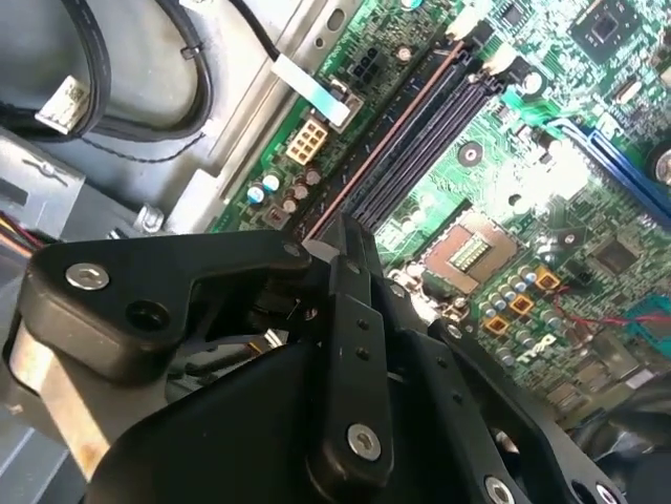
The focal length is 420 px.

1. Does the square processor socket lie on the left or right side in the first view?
right
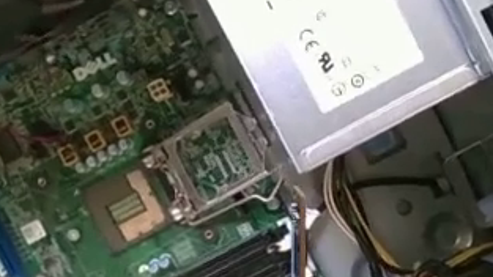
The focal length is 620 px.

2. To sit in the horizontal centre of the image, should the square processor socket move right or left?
right
